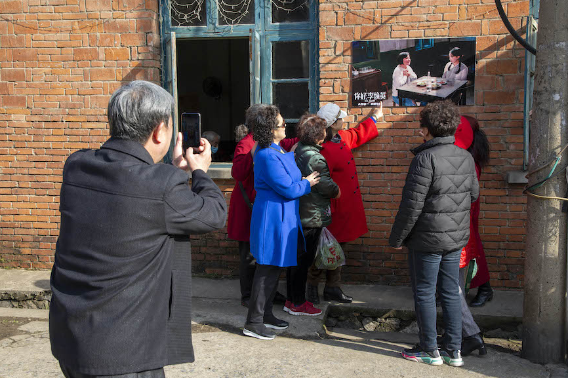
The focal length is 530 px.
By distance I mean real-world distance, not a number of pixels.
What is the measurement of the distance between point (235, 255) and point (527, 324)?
3.26 m

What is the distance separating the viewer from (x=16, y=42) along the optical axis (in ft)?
20.7

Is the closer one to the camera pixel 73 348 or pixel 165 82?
pixel 73 348

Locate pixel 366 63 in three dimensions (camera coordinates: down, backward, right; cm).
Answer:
(-134, -570, 89)

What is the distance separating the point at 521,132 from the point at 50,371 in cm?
481

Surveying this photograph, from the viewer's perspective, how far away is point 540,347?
406 centimetres

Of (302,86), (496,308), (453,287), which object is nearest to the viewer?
(453,287)

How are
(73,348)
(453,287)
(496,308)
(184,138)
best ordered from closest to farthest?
(73,348) < (184,138) < (453,287) < (496,308)

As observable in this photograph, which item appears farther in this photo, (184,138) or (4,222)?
(4,222)

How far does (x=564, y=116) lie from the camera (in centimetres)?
392

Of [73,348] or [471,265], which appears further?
[471,265]

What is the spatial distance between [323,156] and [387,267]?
162 centimetres

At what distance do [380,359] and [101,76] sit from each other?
4.42 meters

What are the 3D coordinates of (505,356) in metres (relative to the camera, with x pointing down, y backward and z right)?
(1.34, -4.24, 1.76)

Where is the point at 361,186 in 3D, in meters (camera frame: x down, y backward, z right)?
(-0.03, -5.85, 0.85)

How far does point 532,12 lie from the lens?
17.7ft

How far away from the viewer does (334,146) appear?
5.21 m

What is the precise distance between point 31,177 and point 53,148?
0.45 m

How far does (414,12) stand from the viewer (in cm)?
556

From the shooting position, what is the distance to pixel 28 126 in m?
6.39

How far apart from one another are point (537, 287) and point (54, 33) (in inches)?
225

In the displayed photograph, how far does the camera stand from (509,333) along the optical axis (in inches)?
191

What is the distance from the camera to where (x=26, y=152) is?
21.1 ft
